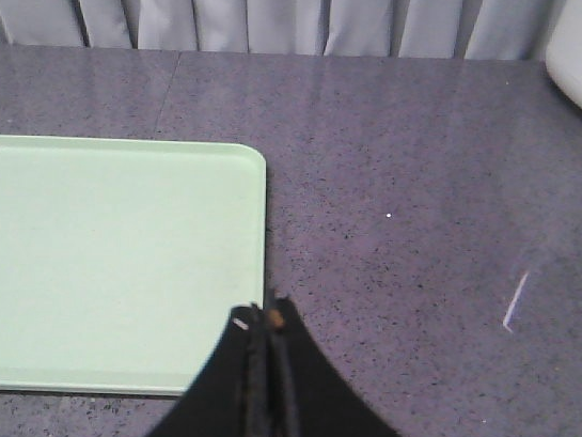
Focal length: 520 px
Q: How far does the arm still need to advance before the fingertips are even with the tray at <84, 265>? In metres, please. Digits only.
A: 0.257
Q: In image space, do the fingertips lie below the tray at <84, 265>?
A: yes
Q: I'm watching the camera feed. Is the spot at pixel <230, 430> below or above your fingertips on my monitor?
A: below
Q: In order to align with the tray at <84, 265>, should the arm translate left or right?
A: left
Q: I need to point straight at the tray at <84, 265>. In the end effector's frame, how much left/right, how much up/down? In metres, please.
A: left 0.133 / down 0.115
